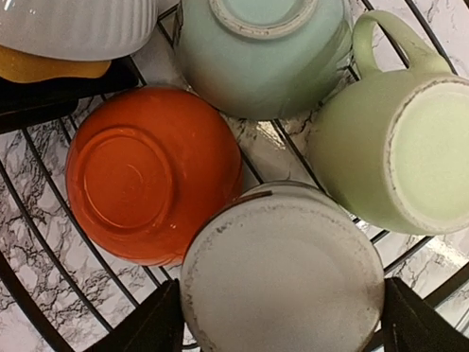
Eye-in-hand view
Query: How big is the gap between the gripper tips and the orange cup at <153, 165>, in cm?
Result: 8.7 cm
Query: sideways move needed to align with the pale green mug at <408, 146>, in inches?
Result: 1.7 in right
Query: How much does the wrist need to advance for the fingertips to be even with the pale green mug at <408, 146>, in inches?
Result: 1.1 in
